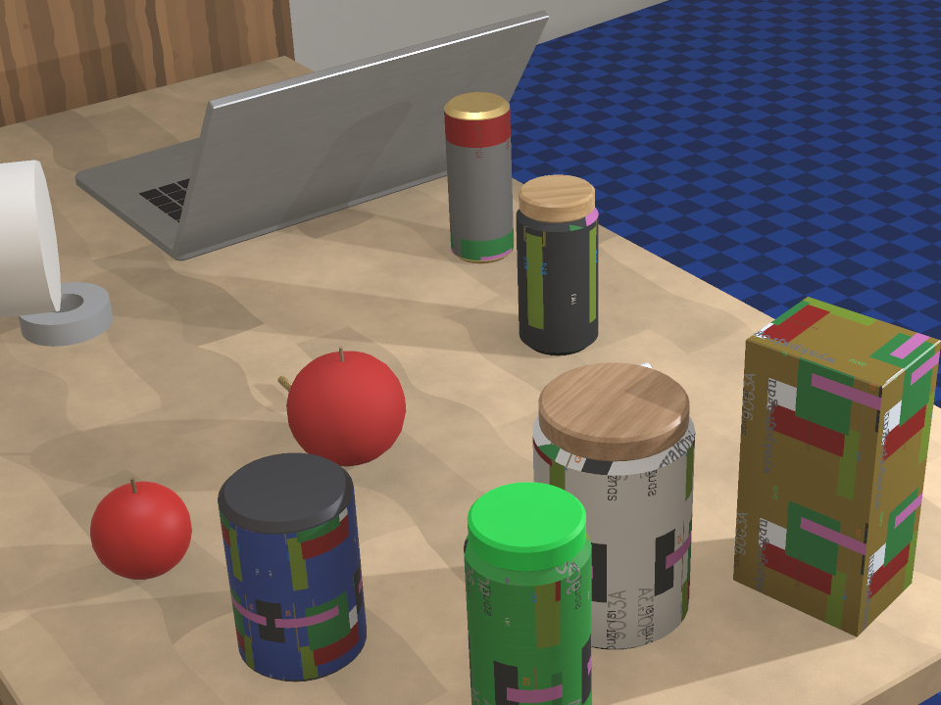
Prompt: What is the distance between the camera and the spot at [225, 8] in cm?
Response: I'd estimate 175.1 cm.

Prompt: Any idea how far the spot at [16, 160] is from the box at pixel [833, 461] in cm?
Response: Approximately 98.4 cm.

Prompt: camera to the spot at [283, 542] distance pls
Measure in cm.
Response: It's about 85.3 cm away.

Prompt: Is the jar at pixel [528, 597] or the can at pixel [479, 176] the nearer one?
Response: The closer one is the jar.

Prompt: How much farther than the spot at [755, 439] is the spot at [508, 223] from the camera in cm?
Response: The gap is 42.7 cm.

